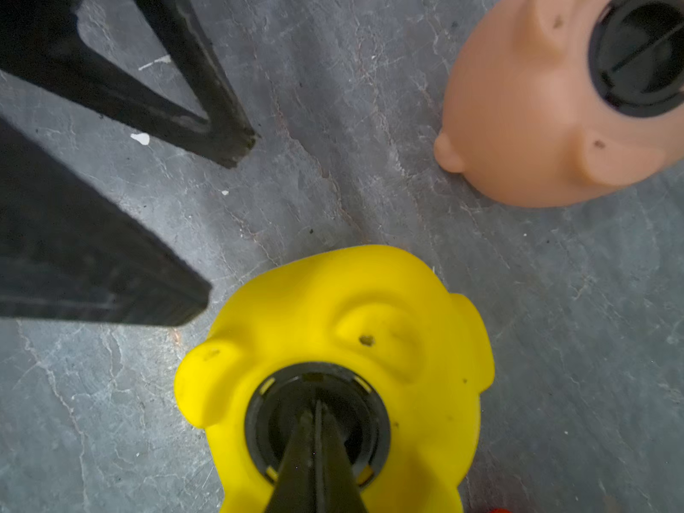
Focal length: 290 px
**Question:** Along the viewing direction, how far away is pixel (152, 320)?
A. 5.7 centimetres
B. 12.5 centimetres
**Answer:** A. 5.7 centimetres

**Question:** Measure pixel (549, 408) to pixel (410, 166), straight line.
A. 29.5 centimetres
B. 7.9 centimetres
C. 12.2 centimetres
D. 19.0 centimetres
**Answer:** D. 19.0 centimetres

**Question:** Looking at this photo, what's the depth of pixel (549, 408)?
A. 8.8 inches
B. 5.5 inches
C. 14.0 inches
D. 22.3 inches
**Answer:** A. 8.8 inches

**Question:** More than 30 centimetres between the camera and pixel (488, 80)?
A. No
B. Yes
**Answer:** A. No

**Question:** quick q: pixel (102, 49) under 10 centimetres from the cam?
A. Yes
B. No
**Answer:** B. No

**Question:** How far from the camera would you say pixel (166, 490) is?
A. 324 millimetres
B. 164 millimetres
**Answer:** B. 164 millimetres

